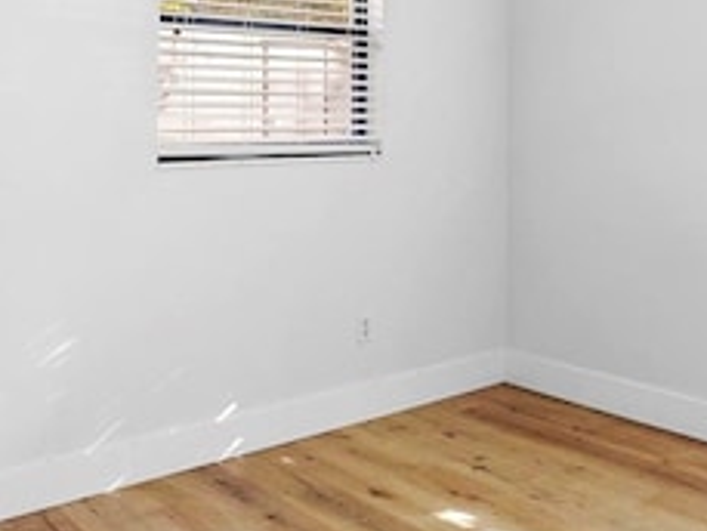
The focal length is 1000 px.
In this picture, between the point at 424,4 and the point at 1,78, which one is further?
the point at 424,4

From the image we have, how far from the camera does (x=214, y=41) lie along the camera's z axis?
148 inches

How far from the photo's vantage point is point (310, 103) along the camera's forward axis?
4041mm

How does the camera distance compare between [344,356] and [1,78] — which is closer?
[1,78]

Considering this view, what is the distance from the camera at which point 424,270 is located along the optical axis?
4459 millimetres

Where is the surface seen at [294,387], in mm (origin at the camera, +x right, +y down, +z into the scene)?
(-211, 461, 4110)

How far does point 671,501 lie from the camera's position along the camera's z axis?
332 cm

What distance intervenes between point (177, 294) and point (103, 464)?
61 cm

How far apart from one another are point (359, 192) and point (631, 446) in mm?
1478

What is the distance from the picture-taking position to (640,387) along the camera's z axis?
4131 mm

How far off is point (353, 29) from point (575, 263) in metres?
1.41

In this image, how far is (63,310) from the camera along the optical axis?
11.6ft

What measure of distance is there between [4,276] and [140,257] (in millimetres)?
453

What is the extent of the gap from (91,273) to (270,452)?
97 cm

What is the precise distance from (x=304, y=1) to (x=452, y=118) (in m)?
0.89

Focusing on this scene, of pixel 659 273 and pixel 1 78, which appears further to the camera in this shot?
pixel 659 273

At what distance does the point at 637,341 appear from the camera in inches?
163

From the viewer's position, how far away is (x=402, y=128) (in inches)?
169

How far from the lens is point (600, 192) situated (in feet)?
13.9

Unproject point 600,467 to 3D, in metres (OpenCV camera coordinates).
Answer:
(0.90, 0.72, 3.65)

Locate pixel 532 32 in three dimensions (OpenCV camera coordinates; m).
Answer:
(0.82, -1.07, 4.45)
